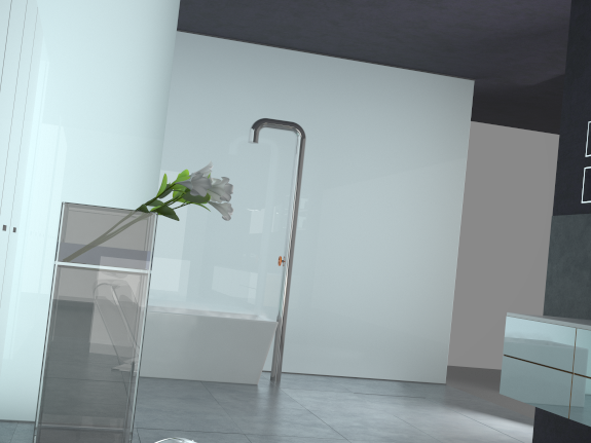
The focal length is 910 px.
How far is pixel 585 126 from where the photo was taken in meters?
6.88

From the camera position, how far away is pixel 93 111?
6465 mm

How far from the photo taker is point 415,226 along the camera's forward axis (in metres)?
11.0

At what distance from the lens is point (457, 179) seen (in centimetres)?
1116

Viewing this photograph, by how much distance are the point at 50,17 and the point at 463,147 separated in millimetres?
6102

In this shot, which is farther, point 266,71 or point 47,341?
point 266,71

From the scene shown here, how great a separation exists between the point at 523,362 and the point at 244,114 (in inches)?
220

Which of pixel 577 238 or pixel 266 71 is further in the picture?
pixel 266 71

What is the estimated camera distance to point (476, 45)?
9653mm

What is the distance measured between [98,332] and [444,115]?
259 inches

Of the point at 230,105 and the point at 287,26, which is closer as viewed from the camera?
the point at 287,26

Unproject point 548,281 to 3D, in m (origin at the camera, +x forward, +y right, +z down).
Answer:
(7.14, 2.00, 0.47)

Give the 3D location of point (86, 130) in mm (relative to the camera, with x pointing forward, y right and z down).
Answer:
(6451, -1458, -641)

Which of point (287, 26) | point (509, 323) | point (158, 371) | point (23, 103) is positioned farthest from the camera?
point (287, 26)

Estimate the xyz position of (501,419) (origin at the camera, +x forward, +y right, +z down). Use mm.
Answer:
(8582, 1951, 1882)

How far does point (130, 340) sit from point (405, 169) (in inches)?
235

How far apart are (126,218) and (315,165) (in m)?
5.25

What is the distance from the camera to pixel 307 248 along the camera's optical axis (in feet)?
35.2

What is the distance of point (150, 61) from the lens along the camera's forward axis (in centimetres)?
656

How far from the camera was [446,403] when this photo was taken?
9367 mm

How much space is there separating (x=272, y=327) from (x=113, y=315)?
3.86 meters

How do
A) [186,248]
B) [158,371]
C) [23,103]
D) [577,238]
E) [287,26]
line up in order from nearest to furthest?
1. [23,103]
2. [577,238]
3. [158,371]
4. [287,26]
5. [186,248]

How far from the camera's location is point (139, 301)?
5.72m
